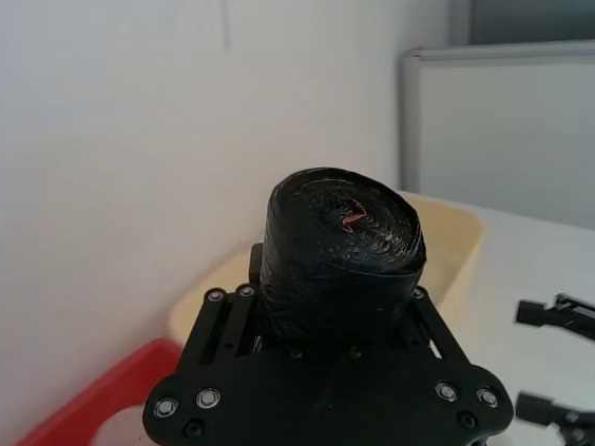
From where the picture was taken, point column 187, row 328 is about 458 millimeters away.
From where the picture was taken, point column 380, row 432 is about 95 millimeters away.
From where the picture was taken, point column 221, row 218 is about 534 millimeters away.
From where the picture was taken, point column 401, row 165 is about 910 millimeters away.
